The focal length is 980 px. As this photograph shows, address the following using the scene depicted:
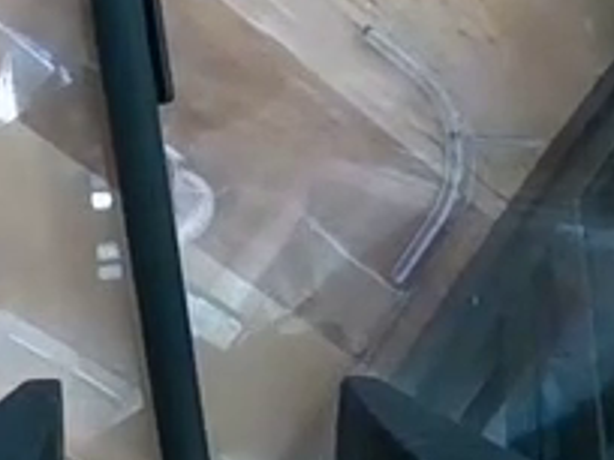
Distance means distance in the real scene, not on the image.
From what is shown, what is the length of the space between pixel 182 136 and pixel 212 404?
0.059 m

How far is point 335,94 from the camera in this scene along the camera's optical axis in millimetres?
216

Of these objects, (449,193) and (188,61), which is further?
(449,193)

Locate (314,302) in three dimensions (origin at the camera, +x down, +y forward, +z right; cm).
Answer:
(1.6, 22.0, 0.1)

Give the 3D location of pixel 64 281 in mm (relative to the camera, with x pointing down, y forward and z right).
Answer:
(11, 197, -50)

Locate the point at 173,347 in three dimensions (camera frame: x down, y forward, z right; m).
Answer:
(0.024, 0.201, -0.028)

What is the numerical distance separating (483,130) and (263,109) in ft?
0.172

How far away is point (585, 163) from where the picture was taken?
231 millimetres

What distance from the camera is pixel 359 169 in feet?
0.723

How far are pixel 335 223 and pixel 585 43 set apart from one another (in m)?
0.072

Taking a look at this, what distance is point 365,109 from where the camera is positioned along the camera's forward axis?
0.719 feet

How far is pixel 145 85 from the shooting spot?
190mm

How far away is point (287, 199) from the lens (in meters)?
0.214

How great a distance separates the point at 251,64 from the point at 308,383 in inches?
2.81

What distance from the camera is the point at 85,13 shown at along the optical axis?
19.2 centimetres

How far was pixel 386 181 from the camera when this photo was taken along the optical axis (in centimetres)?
22.3

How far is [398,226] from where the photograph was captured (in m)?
0.226

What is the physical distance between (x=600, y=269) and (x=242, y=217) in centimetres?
8.2

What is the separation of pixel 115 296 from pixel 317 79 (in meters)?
0.063

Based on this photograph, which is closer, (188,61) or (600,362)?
(188,61)
